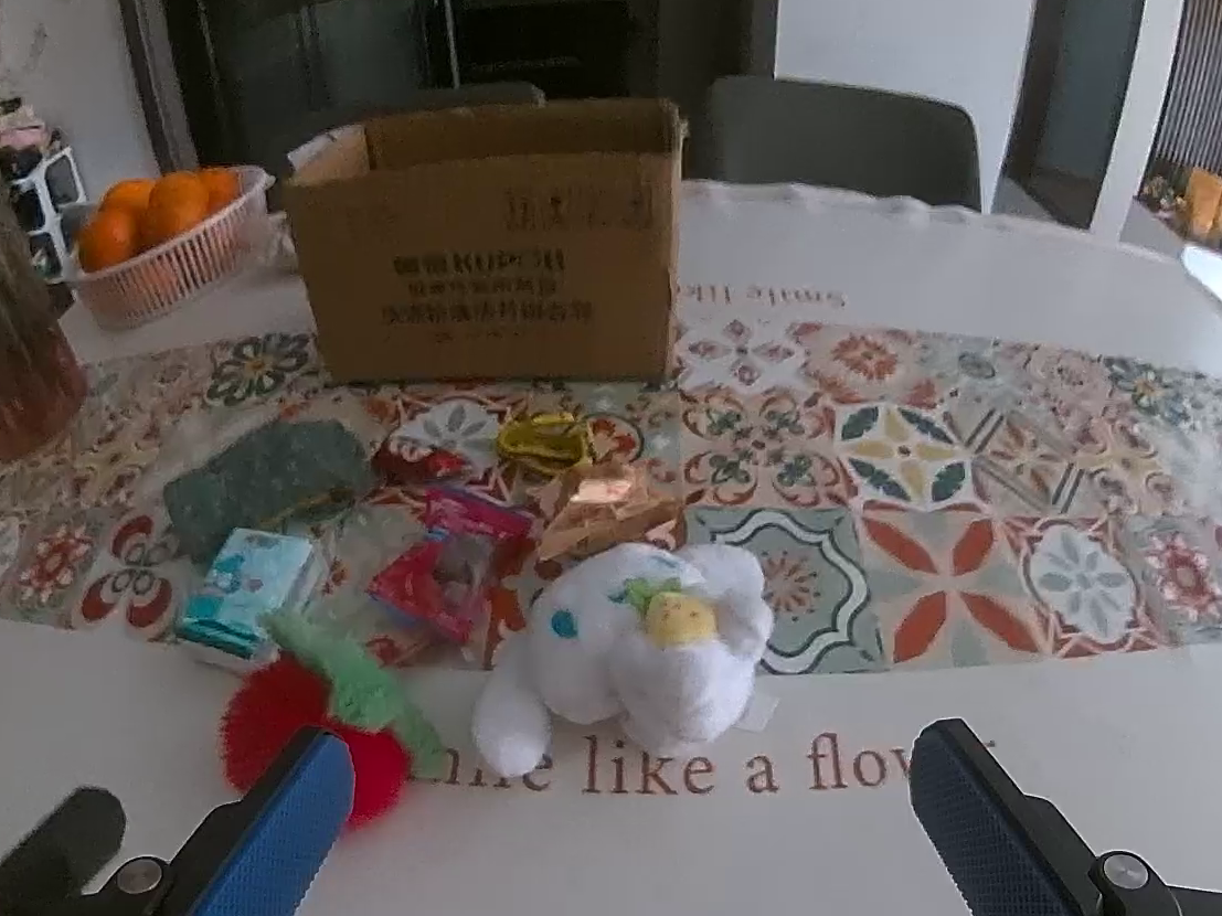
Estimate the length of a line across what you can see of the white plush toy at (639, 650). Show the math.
Real size ~ 10.7 cm
Edges: (493, 670), (770, 633)
Apparent size = sqrt((770 - 493)**2 + (670 - 633)**2) = 279 px
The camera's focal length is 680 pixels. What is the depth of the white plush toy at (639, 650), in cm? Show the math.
Depth = focal length * real size / apparent size = 680 * 10.7 / 279 = 26.1 cm
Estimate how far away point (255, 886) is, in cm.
7.2
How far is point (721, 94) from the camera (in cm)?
66.6
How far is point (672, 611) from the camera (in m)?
0.241
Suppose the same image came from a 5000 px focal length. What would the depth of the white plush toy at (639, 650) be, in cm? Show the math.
Depth = focal length * real size / apparent size = 5000 * 10.7 / 279 = 191.8 cm
